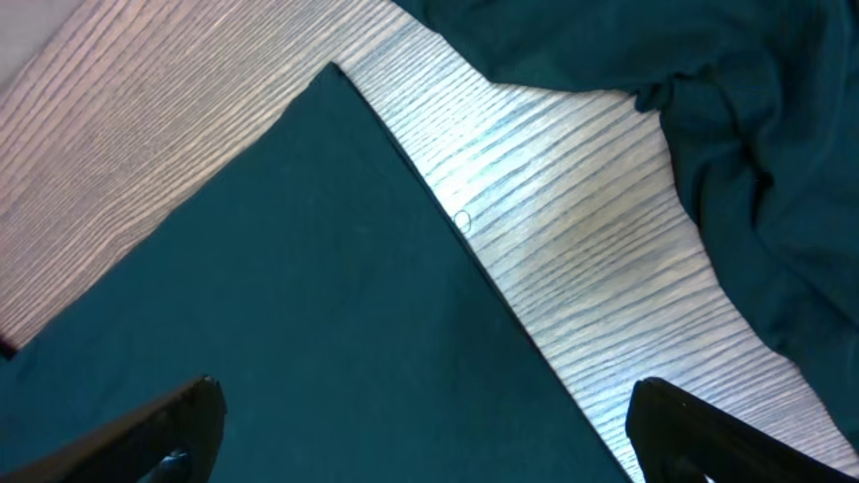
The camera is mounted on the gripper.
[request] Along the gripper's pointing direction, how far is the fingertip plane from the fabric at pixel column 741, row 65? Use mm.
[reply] 165
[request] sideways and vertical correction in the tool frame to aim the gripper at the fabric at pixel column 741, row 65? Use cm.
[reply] 15.9 to the right, 6.1 up
